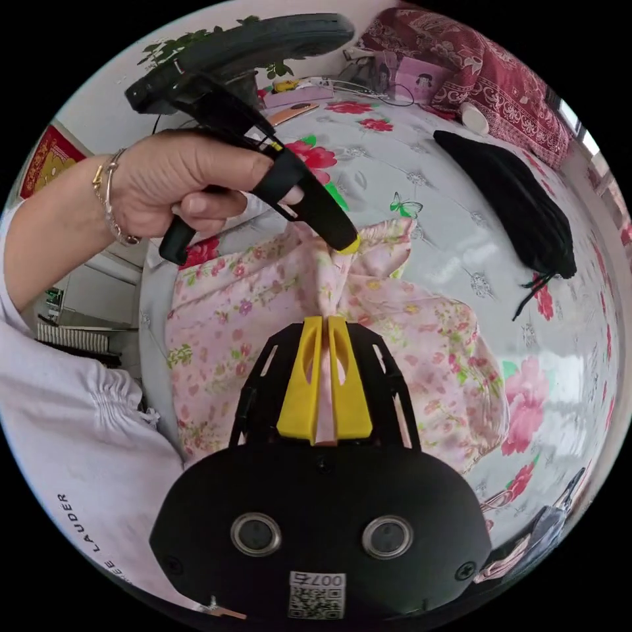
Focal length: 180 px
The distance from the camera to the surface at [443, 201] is 20.6 centimetres.
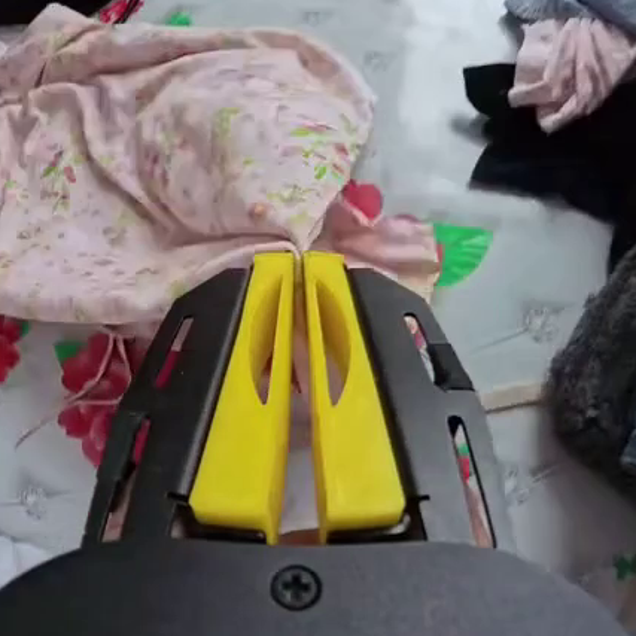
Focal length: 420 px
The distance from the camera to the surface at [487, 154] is 36.9 centimetres.
